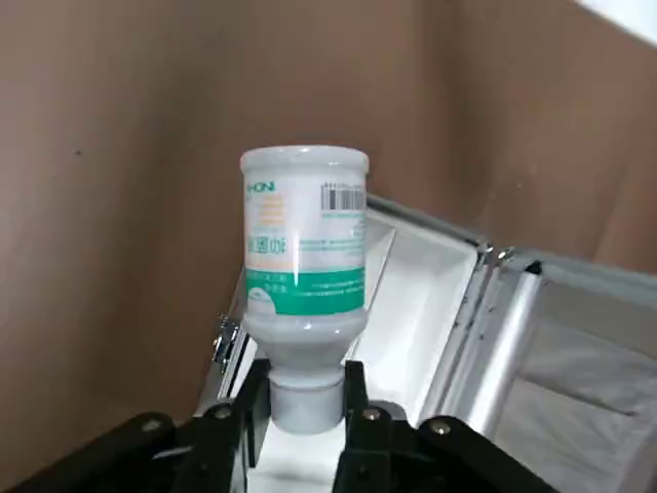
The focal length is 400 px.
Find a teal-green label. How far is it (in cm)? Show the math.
Pixel: (306, 293)
Edges: (248, 292), (364, 291)
Size in the image = √((364 − 248)² + (292 − 291)²) = 116 px
Physical size ≈ 4.0 cm
Distance = focal length × physical size / size in the image = 400 × 4.0 / 116 = 13.8 cm
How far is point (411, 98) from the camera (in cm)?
38.1
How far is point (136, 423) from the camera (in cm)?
10.2
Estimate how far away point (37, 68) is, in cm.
30.3
